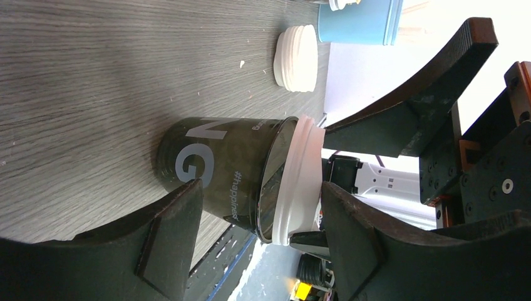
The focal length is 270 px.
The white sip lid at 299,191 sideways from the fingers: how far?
0.8 in right or so.
